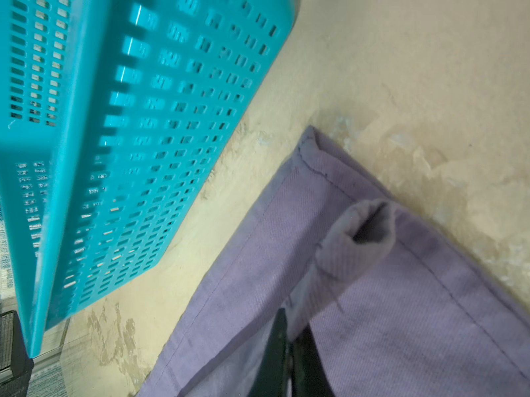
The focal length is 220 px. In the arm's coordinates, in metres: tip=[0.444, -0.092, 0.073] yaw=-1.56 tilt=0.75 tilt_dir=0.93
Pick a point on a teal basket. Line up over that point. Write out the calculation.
Teal basket: pixel (113, 137)
Spot straight below the gripper: (337, 282)
Error right in the image ~ -0.069 m
Error up in the image ~ 0.075 m
Image right, in the arm's axes = (cos(yaw), sin(yaw)) = (cos(-1.56), sin(-1.56)) = (0.011, -1.000)
Image up, in the arm's axes = (-sin(yaw), cos(yaw)) = (1.000, 0.011)
Move = error right * image right + error up * image up = -0.069 * (0.011, -1.000) + 0.075 * (1.000, 0.011) = (0.074, 0.070) m
Target = tip + move = (0.444, -0.092) + (0.074, 0.070) = (0.518, -0.022) m
Length of the move = sqrt(0.074**2 + 0.070**2) = 0.102 m
Lined up already (within 0.02 m)? 0.102 >= 0.02, so no
